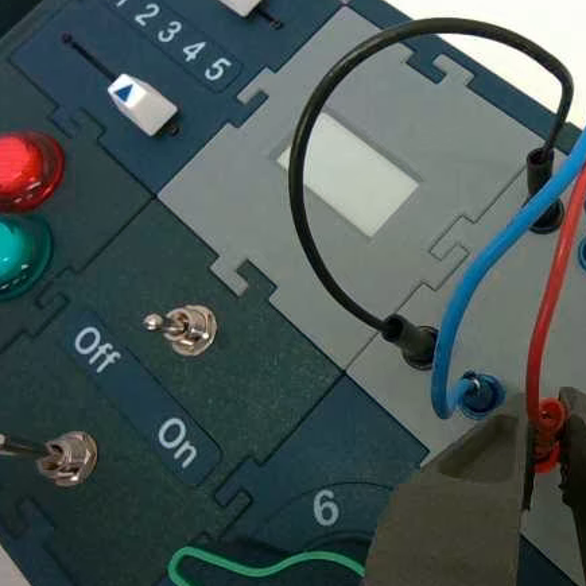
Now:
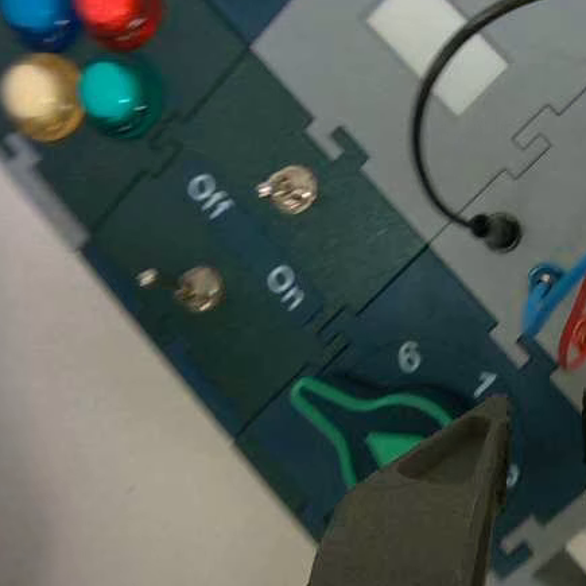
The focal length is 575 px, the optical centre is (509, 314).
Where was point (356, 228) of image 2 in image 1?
[262, 363]
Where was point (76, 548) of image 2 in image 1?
out of view
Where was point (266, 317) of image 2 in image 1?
[151, 481]
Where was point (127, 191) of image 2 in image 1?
out of view
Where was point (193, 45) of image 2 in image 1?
[94, 199]
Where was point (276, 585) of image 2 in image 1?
out of view
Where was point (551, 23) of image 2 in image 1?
[458, 142]
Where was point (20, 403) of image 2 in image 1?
out of view
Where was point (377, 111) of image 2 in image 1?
[286, 240]
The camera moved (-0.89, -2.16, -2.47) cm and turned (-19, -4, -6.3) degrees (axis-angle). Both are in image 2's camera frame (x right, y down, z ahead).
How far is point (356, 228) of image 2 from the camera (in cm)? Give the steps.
Same point in image 1: (262, 363)
Lens distortion: small
With the camera's turn undone = (262, 363) rotated by (19, 4, 6.3) degrees = (308, 145)
Shift in y = 145 - 228 = -83 px
Pixels from centre = 145 - 314 = -169 px
Depth = (focal length × move down - pixels from centre × move ahead) / shift = (575 × (-2.16) - (-169) × (-2.47)) / (-83) = (-1242 - 417.43) / (-83) = -1659.43 / (-83) = 20.0 cm
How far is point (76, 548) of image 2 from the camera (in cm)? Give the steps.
Same point in image 1: out of view, so can't triangulate
Estimated depth ≈ 33.5 cm
